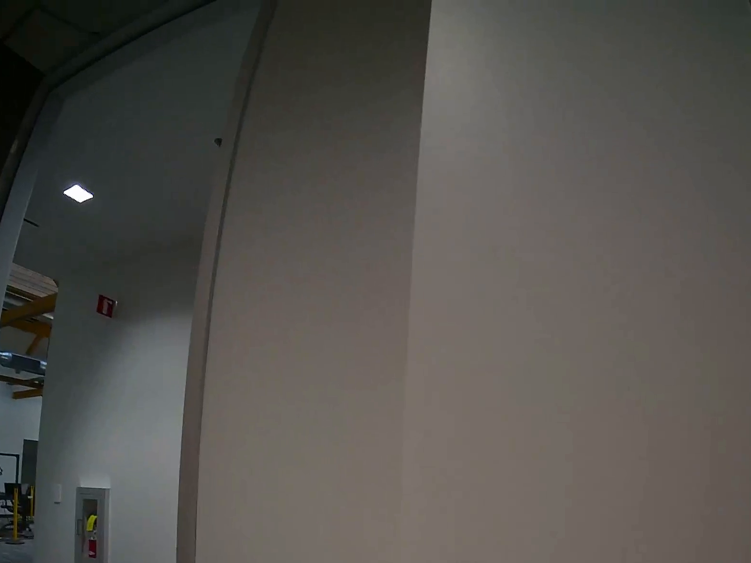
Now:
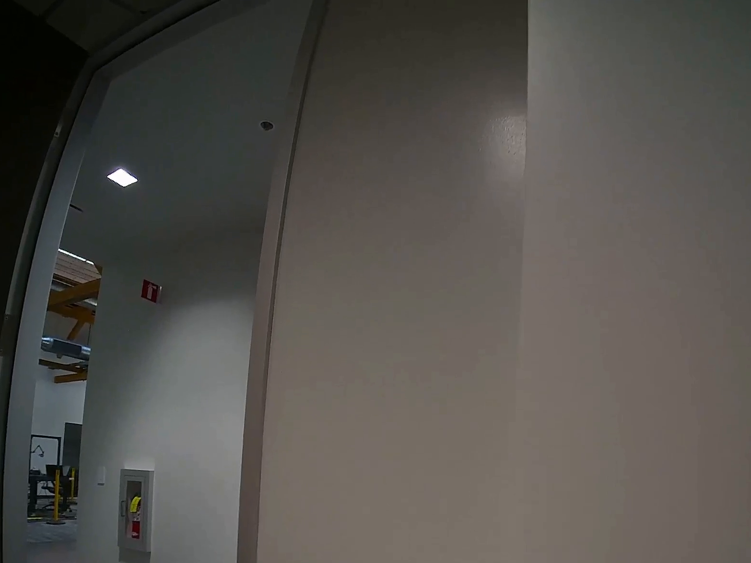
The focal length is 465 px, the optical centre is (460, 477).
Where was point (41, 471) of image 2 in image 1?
[0, 489]
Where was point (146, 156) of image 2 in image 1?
[100, 172]
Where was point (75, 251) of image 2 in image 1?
[32, 266]
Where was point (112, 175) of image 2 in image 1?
[68, 191]
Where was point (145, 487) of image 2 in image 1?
[101, 506]
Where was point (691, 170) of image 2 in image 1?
[573, 187]
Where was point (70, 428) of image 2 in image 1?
[28, 445]
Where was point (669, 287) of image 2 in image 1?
[549, 301]
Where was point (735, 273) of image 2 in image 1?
[612, 285]
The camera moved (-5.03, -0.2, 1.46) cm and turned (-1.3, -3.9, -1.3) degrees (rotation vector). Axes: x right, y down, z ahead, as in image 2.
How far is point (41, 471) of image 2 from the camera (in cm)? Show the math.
Same point in image 1: (0, 489)
Lens distortion: too large to triangulate
Estimated depth ~ 365.5 cm
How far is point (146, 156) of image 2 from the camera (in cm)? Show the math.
Same point in image 1: (100, 172)
Lens distortion: too large to triangulate
Estimated depth ~ 195.3 cm
